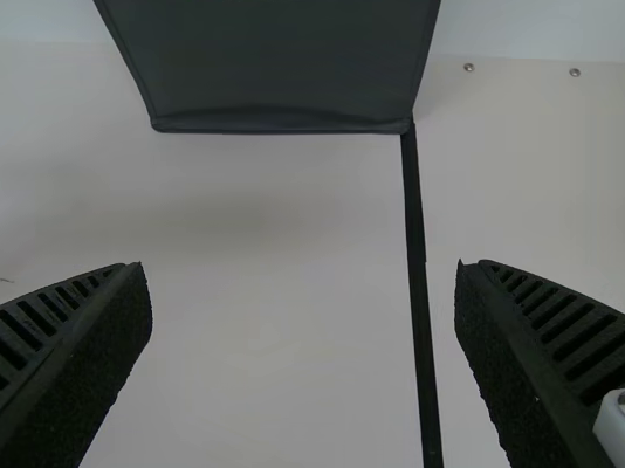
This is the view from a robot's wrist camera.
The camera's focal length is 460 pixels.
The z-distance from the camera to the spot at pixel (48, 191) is 50 centimetres.
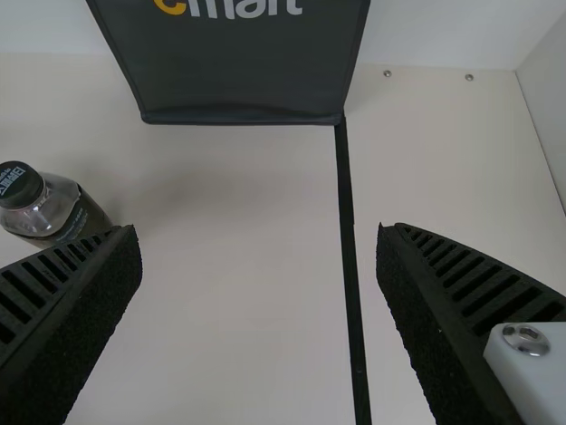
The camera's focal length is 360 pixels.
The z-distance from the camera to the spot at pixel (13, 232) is 33 centimetres.
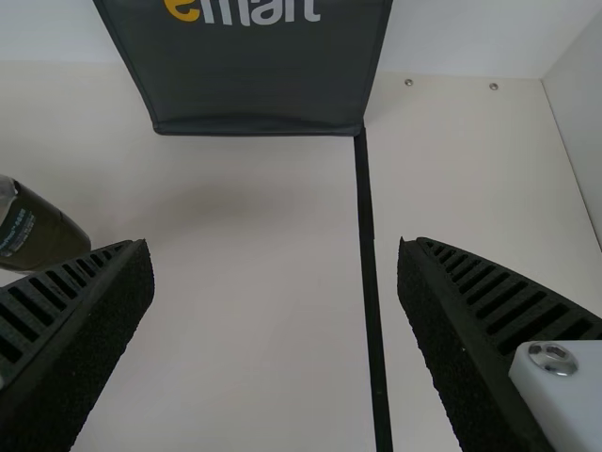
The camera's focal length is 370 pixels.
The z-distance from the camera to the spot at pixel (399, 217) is 49 centimetres.
